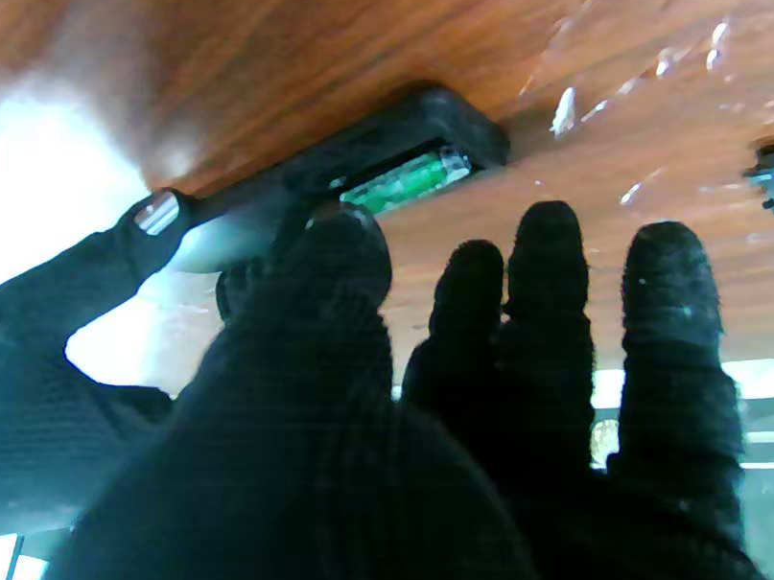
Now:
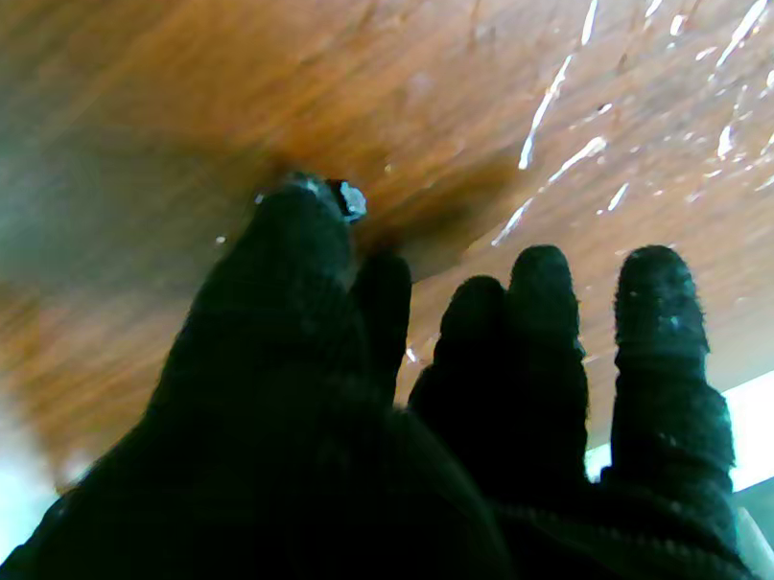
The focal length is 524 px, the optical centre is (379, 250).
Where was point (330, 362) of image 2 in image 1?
on the gripper
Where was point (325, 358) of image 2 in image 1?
on the gripper
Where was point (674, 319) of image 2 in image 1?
moved
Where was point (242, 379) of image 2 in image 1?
on the gripper
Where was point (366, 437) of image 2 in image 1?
on the gripper
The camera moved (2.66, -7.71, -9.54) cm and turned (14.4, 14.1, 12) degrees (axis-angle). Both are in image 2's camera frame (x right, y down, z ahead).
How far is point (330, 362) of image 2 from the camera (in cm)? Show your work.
Same point in image 1: it moves with the camera, so can't triangulate
Depth by eye: about 7.3 cm
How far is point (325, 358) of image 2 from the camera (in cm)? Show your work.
Same point in image 1: it moves with the camera, so can't triangulate
Depth by eye: about 7.3 cm
